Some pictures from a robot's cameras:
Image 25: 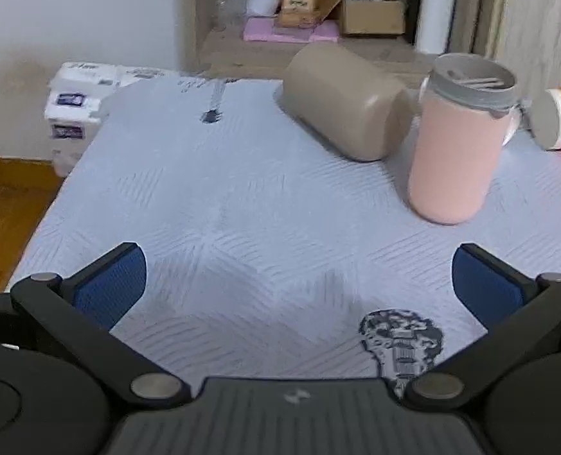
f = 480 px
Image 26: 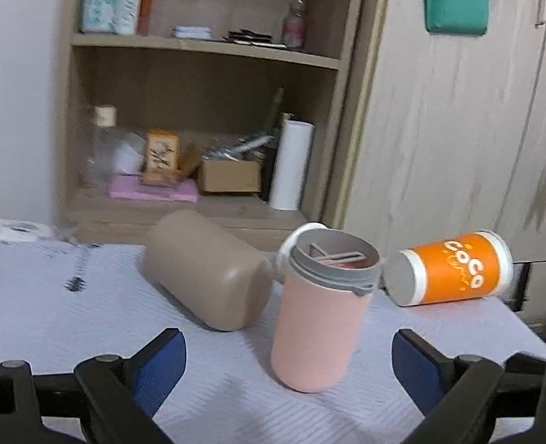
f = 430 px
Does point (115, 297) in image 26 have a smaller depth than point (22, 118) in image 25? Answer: Yes
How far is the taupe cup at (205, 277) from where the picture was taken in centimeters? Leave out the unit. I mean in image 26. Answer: 34.6
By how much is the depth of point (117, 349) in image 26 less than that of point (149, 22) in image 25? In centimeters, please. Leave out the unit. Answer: 78.2
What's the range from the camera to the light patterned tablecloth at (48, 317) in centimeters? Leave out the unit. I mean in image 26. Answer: 33.8
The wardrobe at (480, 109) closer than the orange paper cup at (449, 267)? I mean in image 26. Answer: No
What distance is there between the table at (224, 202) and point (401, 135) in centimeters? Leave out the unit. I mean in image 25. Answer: 16.0
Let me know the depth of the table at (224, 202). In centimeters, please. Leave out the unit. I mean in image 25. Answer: 36.2
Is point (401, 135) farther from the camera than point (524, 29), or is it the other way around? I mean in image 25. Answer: point (524, 29)
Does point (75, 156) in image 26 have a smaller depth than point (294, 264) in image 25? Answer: No
